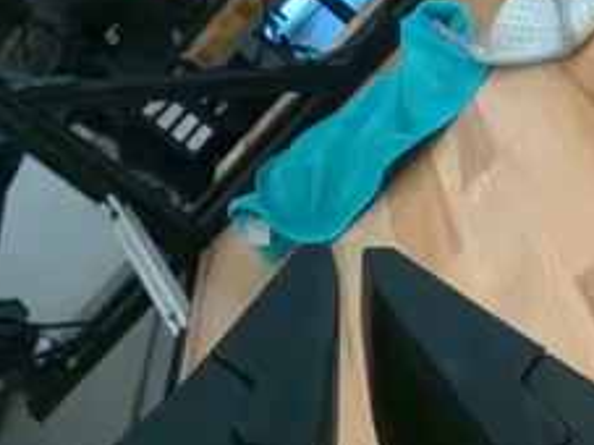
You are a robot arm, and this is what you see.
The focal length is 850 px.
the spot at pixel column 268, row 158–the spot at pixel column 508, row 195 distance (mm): 389
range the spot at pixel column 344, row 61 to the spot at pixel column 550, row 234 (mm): 399
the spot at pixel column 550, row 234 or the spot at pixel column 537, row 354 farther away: spot at pixel column 550, row 234
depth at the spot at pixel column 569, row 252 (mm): 382
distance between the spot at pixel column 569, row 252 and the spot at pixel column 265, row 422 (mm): 341
